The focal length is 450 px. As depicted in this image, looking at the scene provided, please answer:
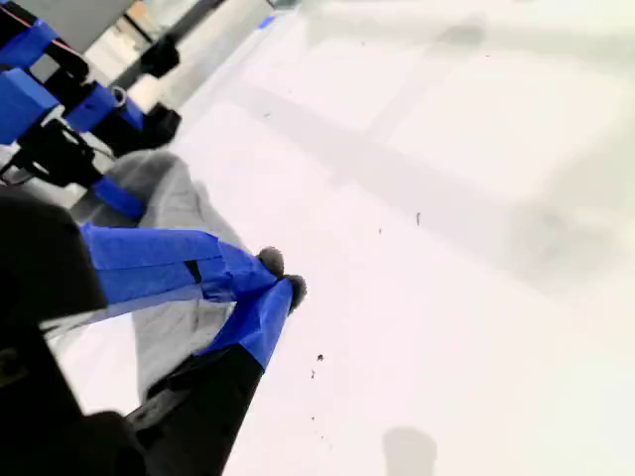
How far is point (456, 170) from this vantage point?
231 millimetres

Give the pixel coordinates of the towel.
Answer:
[172,202]

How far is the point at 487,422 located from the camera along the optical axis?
15.7cm

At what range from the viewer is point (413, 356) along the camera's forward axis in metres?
0.19

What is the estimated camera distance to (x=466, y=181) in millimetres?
222

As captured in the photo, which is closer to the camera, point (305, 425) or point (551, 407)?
point (551, 407)

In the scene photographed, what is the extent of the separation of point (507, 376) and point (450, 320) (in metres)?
0.03

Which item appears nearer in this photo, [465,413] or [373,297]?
[465,413]

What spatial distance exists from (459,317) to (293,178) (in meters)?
0.19

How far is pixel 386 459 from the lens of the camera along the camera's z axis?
6.76 inches

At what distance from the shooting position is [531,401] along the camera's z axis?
152 millimetres

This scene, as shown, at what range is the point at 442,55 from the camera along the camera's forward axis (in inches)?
11.80

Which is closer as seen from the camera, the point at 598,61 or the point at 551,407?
the point at 551,407

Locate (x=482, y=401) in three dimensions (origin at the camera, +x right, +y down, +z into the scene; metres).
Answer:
(0.058, 0.059, 0.162)

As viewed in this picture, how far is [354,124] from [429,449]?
22.7 centimetres

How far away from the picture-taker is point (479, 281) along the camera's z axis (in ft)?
0.62

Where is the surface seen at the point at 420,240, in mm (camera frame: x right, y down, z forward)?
(49, 2, 221)

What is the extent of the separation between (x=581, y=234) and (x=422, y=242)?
0.07 m
